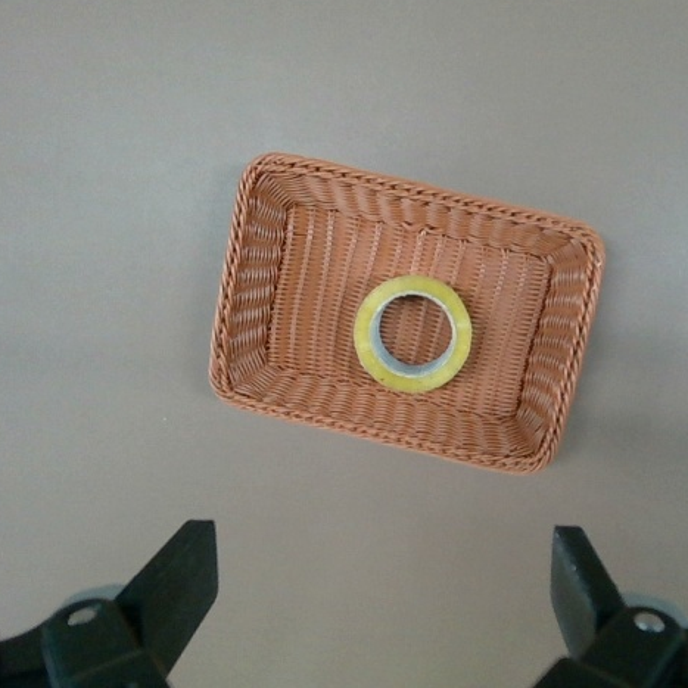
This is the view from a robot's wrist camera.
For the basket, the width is 0.25 meters.
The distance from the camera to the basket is 0.59 meters.
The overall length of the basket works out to 0.34 meters.
